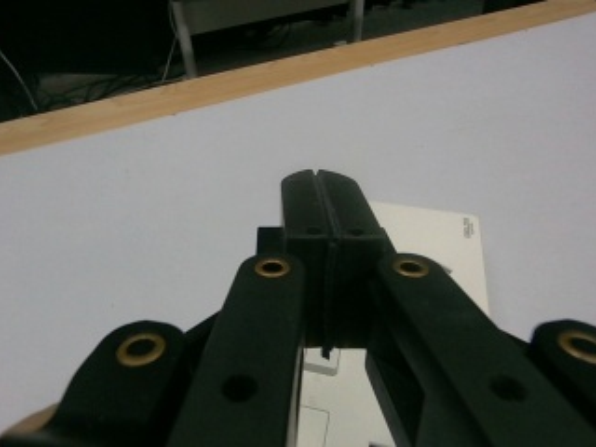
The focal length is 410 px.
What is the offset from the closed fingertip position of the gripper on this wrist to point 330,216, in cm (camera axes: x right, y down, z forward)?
(0.1, -0.4, -1.6)

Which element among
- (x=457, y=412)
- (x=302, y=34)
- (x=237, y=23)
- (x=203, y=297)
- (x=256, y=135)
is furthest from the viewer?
(x=302, y=34)

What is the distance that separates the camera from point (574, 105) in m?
0.353

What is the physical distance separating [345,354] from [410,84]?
300 mm

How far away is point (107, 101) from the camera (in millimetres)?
428

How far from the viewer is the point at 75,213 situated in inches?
10.86

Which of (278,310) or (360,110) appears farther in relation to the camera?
(360,110)

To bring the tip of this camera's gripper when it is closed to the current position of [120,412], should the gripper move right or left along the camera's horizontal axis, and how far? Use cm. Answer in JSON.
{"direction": "left", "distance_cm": 2.9}

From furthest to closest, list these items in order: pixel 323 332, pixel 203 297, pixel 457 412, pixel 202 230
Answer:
pixel 202 230, pixel 203 297, pixel 323 332, pixel 457 412

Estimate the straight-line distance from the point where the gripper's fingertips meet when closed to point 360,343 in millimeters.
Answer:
33

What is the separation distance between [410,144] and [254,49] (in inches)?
78.23

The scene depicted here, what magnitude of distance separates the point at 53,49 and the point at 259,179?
1857 mm

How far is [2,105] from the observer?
4.075ft

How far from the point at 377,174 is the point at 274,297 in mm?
238

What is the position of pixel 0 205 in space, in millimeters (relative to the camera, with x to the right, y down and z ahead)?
(-215, -13, 284)

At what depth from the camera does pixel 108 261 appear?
9.60 inches

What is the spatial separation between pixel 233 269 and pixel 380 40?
1.301ft

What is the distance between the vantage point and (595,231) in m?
0.249

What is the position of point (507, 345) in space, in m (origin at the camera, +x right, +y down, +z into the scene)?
(0.030, 0.018, 0.059)

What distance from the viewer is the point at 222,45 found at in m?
2.132

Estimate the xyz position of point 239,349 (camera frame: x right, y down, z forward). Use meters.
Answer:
(-0.009, 0.018, 0.058)

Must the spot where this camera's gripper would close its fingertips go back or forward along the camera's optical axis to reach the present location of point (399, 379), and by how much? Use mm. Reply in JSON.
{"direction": "back", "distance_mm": 37}

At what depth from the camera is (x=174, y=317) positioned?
21.4cm

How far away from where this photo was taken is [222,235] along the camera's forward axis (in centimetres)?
25.6

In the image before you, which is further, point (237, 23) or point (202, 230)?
point (237, 23)

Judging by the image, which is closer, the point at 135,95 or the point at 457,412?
the point at 457,412

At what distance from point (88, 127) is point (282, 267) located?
38.6cm
